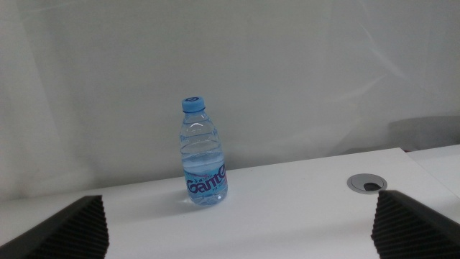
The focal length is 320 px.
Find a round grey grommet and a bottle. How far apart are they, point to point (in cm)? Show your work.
Round grey grommet: pixel (366, 183), depth: about 50.4 cm
Bottle: pixel (203, 164), depth: about 48.5 cm
Offset across the image: about 25.3 cm
Depth offset = 50.4 - 48.5 = 1.9 cm
Total distance = sqrt(offset across the image^2 + depth offset^2) = sqrt(25.3^2 + 1.9^2) = 25.4 cm
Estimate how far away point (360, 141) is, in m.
0.65
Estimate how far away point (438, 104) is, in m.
0.64
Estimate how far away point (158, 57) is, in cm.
55.4
